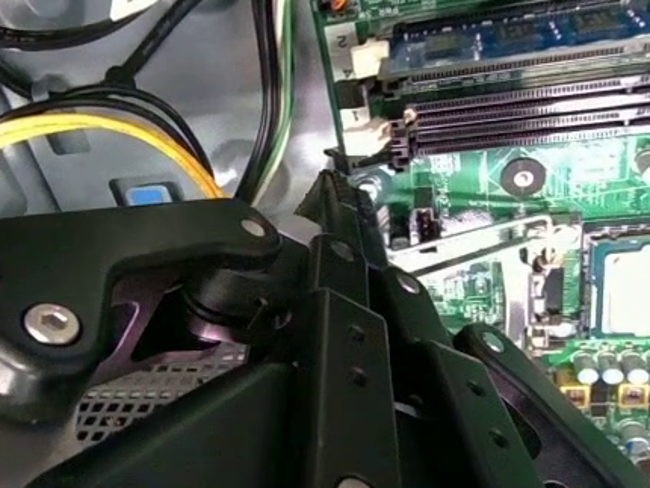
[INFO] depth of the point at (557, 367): 0.206 meters
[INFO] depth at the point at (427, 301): 0.127 meters
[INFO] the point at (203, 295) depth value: 0.109 meters
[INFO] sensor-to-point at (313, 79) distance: 0.169 meters
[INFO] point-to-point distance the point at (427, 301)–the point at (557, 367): 0.102 meters
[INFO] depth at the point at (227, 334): 0.110 meters
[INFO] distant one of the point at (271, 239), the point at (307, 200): the point at (307, 200)
